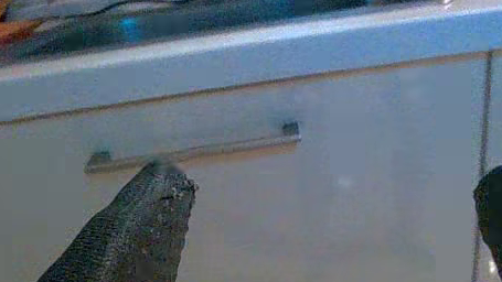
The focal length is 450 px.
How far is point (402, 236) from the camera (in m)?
0.481
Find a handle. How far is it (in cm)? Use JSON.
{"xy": [102, 162], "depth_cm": 40.1}
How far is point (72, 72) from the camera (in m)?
0.370
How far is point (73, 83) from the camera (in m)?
0.372
